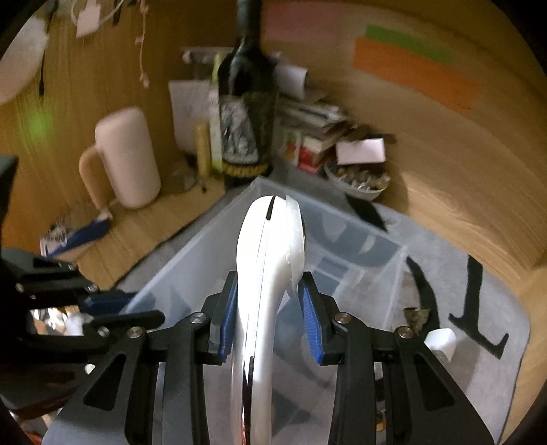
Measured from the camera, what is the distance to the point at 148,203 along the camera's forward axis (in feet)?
1.01

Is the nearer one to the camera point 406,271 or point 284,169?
point 406,271

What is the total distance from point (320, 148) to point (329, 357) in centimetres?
27.0

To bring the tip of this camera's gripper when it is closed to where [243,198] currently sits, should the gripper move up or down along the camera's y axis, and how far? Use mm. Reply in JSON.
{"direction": "up", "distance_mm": 63}

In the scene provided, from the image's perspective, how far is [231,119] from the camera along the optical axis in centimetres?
22.3

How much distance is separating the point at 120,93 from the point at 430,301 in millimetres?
532

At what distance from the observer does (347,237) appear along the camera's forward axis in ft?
0.64

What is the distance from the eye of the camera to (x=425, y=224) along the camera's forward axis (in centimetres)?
32.1

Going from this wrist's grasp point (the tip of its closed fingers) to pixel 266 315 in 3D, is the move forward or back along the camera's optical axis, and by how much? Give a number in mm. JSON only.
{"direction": "back", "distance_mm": 42}

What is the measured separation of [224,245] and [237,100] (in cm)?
16.0

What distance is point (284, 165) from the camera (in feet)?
1.03

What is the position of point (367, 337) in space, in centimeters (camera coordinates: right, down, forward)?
(3.8, 4.2, 6.6)

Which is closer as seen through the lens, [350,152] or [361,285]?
[361,285]

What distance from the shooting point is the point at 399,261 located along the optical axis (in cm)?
15.6

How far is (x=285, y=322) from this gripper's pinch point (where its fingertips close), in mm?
82

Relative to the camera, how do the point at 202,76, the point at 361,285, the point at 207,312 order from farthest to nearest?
the point at 202,76
the point at 361,285
the point at 207,312

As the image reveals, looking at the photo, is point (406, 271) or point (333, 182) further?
point (333, 182)

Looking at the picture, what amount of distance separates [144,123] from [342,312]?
0.32 metres

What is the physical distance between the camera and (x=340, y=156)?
0.29m

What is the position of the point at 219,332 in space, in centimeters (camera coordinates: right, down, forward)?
(-1.8, 4.1, 7.3)

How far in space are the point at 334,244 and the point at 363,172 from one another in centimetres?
14.4

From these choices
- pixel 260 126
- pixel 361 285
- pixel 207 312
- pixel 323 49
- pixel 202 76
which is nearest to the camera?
pixel 207 312

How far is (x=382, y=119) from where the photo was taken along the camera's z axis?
0.28 m

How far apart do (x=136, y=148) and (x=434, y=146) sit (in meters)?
0.45

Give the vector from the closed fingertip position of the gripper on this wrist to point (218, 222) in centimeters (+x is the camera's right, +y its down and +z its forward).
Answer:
(-4.2, -4.0, 4.5)

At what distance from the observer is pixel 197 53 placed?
23.9 cm

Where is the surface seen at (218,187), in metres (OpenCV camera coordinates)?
(-0.082, -0.066, 0.344)
